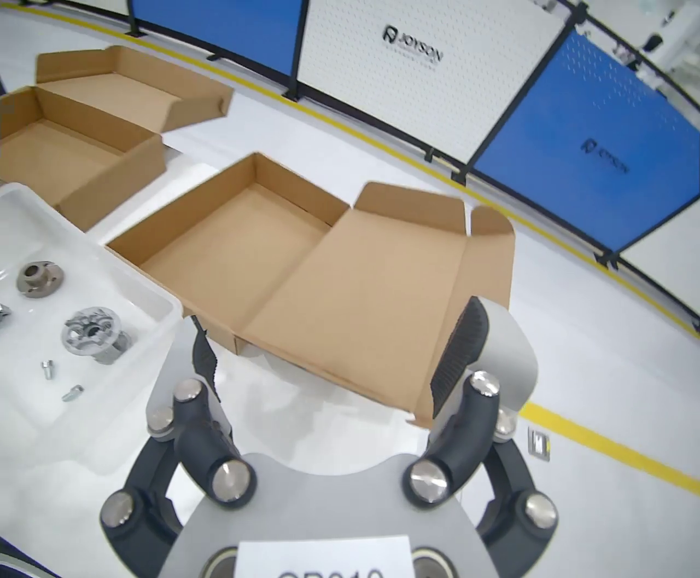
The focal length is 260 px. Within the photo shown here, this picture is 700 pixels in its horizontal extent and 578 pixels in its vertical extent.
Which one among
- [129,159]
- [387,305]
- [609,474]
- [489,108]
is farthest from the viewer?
[489,108]

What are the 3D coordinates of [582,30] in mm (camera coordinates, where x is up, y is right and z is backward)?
(1205, 1131, -1061)

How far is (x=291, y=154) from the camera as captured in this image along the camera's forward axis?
1481mm

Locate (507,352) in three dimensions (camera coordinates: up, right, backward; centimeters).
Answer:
(-2.1, 5.2, -8.2)

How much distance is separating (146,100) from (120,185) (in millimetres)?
226

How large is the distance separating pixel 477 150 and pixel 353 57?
97.0 cm

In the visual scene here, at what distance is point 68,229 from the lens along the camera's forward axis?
0.285 metres

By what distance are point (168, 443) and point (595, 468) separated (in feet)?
5.850

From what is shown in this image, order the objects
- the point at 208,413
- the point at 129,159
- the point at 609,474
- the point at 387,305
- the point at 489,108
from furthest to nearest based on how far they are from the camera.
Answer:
the point at 489,108 > the point at 609,474 > the point at 129,159 > the point at 387,305 > the point at 208,413

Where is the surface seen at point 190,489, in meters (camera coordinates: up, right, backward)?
(-0.211, -0.158, -0.264)

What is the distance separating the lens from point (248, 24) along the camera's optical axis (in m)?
1.535

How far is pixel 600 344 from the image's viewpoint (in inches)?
57.20

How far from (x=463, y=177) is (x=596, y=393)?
1512mm

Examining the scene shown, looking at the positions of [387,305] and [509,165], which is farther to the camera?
[509,165]

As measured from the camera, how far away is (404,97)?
1589 mm

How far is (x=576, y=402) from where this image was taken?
122.3 cm

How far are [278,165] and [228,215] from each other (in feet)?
0.442

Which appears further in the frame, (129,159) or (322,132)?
(322,132)

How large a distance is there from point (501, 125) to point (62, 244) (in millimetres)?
1992

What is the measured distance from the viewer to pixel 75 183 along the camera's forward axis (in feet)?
1.340

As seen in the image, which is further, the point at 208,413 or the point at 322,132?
the point at 322,132

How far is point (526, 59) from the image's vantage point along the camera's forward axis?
4.063ft

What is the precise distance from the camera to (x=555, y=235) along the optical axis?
1.861 metres
